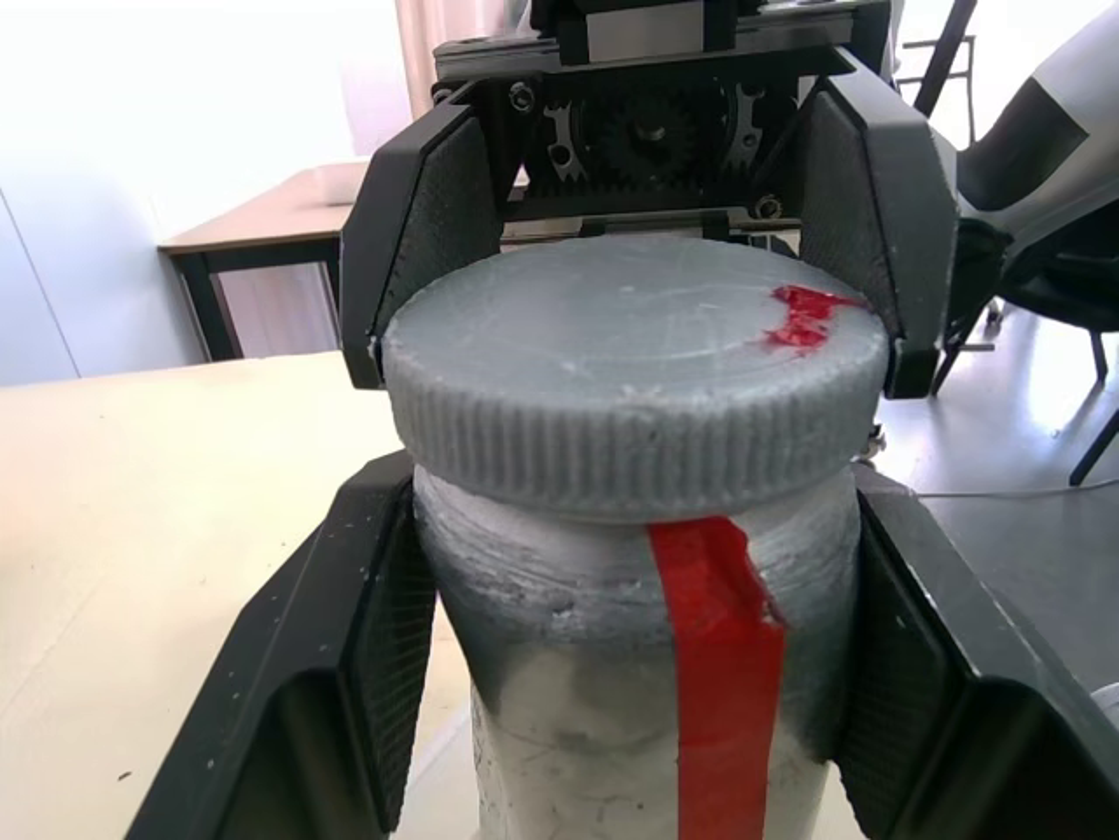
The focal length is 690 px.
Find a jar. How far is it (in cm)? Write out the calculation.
Position in the image: (640, 700)
Edge pixels: (420, 537), (859, 537)
Span in pixels = 859 - 420 = 439 px
Real span ≈ 4.5 cm
Depth = focal length * real span / span in pixels = 690 * 4.5 / 439 = 7.1 cm
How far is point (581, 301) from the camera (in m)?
0.07
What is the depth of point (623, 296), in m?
0.07
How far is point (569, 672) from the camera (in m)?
0.07
